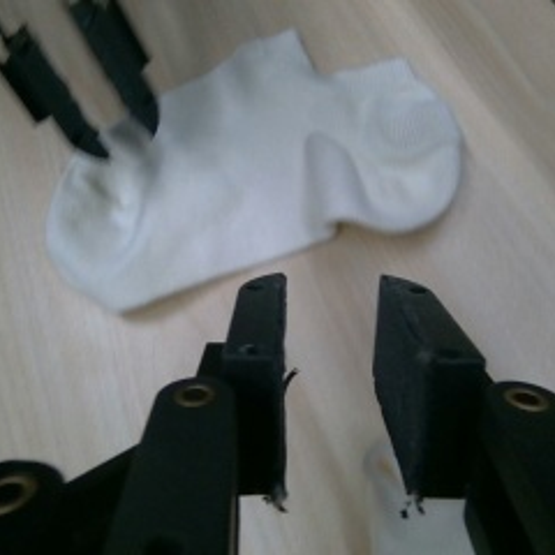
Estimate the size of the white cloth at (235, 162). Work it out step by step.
True span ≈ 15.4 cm
Edge pixels: (48, 216), (442, 104)
Apparent span = √((442 - 48)² + (216 - 104)²) = 410 px
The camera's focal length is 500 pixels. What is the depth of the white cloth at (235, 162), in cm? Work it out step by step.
Depth = focal length × true span / apparent span = 500 × 15.4 / 410 = 18.8 cm
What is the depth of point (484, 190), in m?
0.17
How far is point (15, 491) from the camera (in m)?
0.06
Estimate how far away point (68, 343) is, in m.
0.18
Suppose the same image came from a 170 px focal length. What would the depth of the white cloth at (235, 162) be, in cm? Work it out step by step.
Depth = focal length × true span / apparent span = 170 × 15.4 / 410 = 6.4 cm
